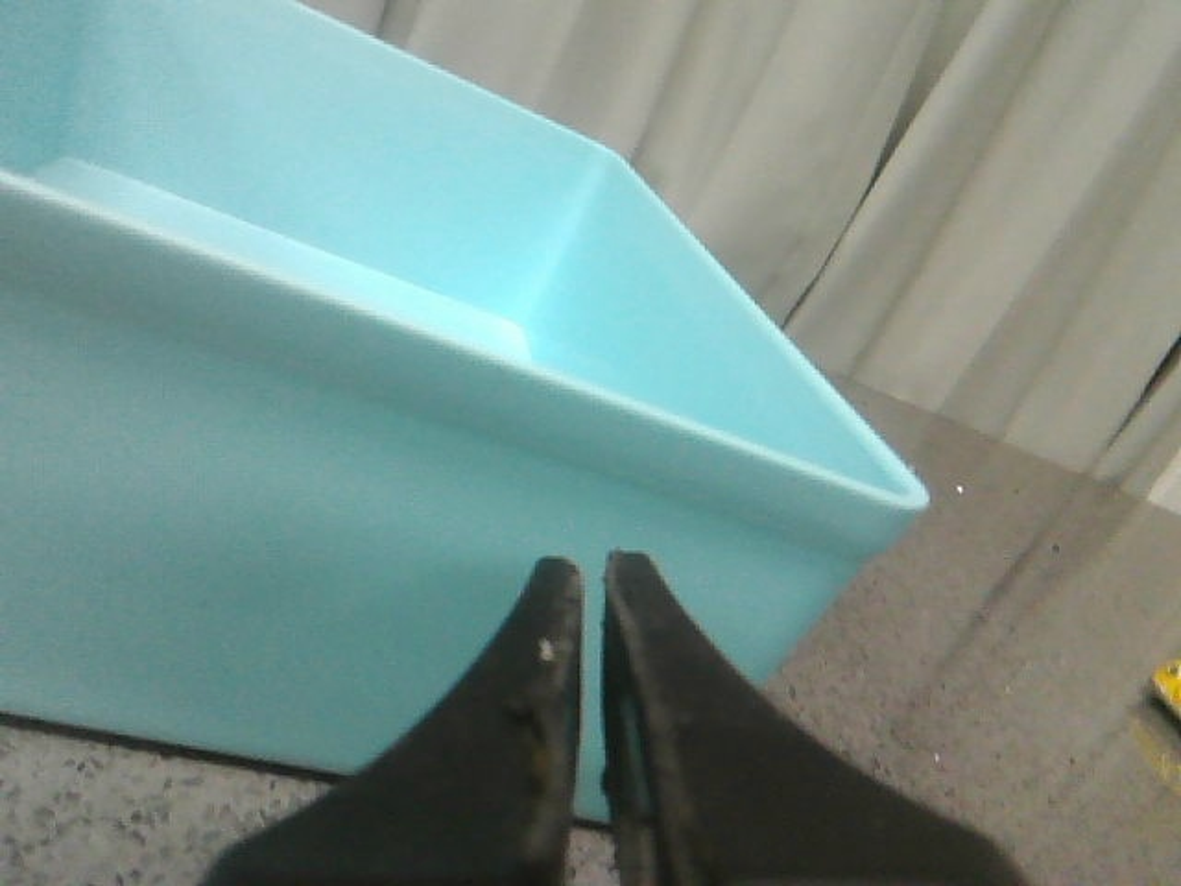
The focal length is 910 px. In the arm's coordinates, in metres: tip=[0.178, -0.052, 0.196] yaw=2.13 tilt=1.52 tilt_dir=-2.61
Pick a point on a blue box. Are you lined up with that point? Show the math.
Blue box: pixel (554, 349)
Where the gripper would land if lowered vertically: below the image
Error right in the image ≈ 0.015 m
Error up in the image ≈ 0.294 m
Image right, in the arm's axes = (cos(yaw), sin(yaw)) = (cos(2.13), sin(2.13)) = (-0.531, 0.848)
Image up, in the arm's axes = (-sin(yaw), cos(yaw)) = (-0.848, -0.531)
Move = error right * image right + error up * image up = 0.015 * (-0.531, 0.848) + 0.294 * (-0.848, -0.531) = (-0.257, -0.143) m
Goal = tip + move = (0.178, -0.052) + (-0.257, -0.143) = (-0.079, -0.195) m
Distance to move = sqrt((-0.257)^2 + (-0.143)^2) = 0.294 m
Lined up (within 0.02 m)? 0.294 >= 0.02, so no
